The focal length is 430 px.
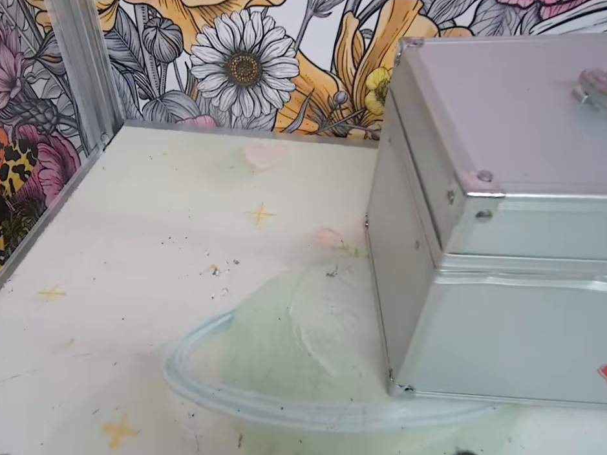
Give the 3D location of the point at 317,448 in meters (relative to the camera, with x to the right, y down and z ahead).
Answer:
(0.006, 0.128, 0.272)

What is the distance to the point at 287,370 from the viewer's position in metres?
0.308

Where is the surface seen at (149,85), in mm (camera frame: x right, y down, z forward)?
(-199, -169, 536)

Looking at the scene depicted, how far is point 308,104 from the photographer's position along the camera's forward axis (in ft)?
1.726

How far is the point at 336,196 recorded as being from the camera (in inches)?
17.43

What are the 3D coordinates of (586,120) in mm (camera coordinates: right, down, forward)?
(132, -48, 234)

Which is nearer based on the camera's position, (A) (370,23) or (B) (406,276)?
(B) (406,276)

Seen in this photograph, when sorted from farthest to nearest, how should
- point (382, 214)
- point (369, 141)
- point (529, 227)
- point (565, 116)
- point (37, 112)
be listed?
1. point (369, 141)
2. point (37, 112)
3. point (382, 214)
4. point (565, 116)
5. point (529, 227)

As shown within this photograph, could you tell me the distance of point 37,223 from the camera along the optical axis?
459mm

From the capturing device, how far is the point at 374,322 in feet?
1.118

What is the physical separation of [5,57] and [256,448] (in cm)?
40.7

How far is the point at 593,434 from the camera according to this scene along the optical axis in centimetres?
29.5

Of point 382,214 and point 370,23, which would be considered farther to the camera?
point 370,23

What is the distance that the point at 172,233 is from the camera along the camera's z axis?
0.397m

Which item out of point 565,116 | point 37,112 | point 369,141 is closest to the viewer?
point 565,116

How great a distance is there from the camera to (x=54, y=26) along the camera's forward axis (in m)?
0.454

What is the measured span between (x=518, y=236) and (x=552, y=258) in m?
0.022

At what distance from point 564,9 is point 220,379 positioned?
1.400ft

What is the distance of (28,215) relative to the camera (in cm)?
44.3

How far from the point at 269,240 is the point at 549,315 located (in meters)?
0.221

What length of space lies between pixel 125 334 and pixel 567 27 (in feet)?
1.536

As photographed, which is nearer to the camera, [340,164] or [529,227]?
[529,227]

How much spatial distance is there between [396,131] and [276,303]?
5.87 inches
